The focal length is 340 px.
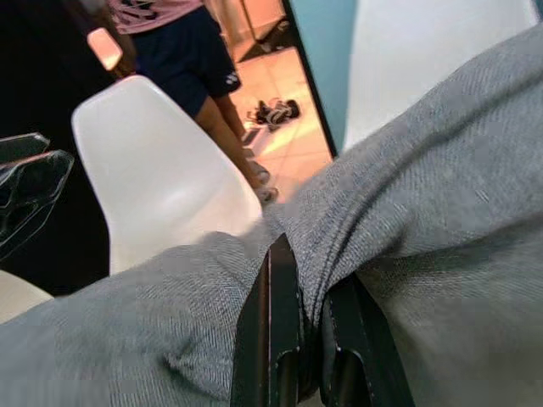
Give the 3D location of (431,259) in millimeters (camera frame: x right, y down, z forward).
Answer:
(44, 17, 95)

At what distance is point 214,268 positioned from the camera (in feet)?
0.358

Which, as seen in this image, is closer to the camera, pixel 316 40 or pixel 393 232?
pixel 393 232

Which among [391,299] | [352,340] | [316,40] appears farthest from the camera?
[316,40]

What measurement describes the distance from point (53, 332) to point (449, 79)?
0.136m

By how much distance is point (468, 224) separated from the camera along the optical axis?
8.5 centimetres

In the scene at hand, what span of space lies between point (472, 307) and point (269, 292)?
0.198 ft

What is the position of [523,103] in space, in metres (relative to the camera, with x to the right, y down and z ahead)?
(0.062, -0.023, 0.084)

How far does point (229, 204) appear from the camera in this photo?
88.5cm

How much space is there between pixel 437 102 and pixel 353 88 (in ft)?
2.244

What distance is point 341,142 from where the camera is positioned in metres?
0.895

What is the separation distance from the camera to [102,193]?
2.869 ft

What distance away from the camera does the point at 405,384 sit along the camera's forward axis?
0.209ft

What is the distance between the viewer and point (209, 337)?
0.092 metres

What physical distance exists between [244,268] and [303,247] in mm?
34

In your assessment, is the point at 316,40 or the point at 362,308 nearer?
the point at 362,308

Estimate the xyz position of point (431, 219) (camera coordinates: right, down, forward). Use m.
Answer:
(0.039, 0.005, 0.084)

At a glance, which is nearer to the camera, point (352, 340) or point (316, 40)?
point (352, 340)

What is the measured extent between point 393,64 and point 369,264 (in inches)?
25.69

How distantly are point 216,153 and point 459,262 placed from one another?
0.874 metres

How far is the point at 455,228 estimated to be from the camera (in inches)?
3.37

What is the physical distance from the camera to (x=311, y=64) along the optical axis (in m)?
0.794

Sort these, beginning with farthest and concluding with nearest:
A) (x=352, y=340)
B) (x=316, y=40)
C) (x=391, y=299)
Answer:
1. (x=316, y=40)
2. (x=391, y=299)
3. (x=352, y=340)
